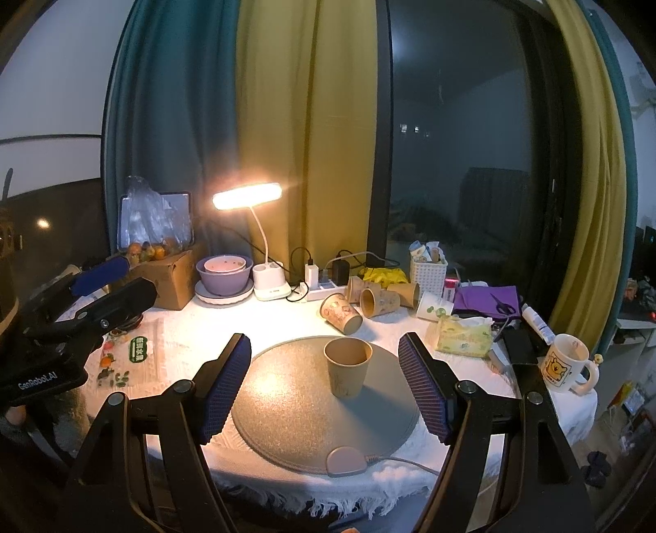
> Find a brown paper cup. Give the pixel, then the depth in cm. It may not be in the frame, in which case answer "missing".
(x=347, y=367), 33.3 centimeters
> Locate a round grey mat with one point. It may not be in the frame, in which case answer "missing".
(x=287, y=410)
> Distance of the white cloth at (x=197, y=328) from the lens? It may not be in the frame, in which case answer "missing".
52.4 centimeters
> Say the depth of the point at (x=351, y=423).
32.0 centimeters
